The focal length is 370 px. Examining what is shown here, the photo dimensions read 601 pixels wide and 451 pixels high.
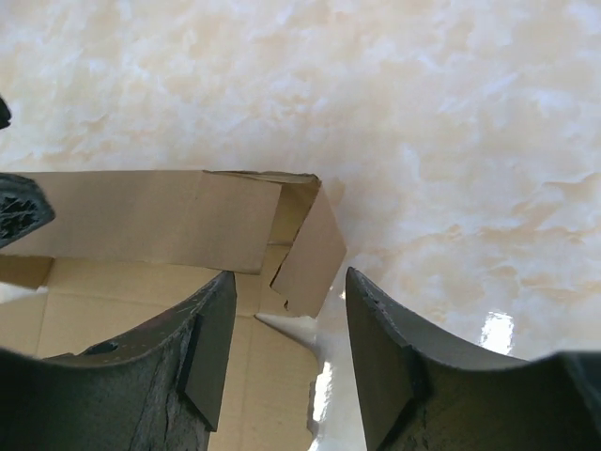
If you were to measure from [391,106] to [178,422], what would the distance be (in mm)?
226

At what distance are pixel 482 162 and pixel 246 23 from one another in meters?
0.205

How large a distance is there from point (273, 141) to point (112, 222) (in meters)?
0.131

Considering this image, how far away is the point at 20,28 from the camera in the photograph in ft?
1.158

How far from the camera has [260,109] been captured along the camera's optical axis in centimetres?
26.9

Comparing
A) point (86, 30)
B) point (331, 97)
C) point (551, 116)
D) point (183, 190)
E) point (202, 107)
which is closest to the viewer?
point (183, 190)

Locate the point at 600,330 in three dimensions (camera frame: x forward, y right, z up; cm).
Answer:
(19.3, 15.9, -5.4)

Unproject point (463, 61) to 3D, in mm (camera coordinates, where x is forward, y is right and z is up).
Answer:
(238, 106, 109)

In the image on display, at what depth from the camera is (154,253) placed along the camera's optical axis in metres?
0.153

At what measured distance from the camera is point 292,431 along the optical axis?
0.730 ft

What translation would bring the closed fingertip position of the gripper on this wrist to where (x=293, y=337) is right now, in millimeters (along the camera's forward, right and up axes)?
(85, -1, -49)

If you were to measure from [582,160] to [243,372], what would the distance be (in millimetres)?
241

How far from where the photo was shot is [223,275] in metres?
0.134

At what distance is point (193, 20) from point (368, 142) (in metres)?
0.185

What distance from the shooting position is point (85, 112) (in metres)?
0.313

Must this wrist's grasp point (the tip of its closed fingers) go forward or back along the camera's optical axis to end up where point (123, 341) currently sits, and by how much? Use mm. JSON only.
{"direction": "back", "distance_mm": 70}

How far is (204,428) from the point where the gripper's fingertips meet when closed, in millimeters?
67

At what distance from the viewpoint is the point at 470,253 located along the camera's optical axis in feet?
0.709

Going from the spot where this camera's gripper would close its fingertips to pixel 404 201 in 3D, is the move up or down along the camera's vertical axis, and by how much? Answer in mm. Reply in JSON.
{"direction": "up", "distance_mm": 37}

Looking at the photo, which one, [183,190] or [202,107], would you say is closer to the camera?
[183,190]

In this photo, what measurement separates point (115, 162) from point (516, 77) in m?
0.295

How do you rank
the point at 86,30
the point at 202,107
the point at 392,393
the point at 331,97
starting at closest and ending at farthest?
the point at 392,393, the point at 331,97, the point at 202,107, the point at 86,30

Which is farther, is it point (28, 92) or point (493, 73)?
point (28, 92)

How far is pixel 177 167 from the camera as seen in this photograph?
0.279 m

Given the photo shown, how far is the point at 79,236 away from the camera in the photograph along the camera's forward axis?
166mm

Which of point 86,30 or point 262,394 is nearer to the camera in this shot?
point 262,394

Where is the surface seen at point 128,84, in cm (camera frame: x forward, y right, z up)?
(30.6, -14.5, 12.1)
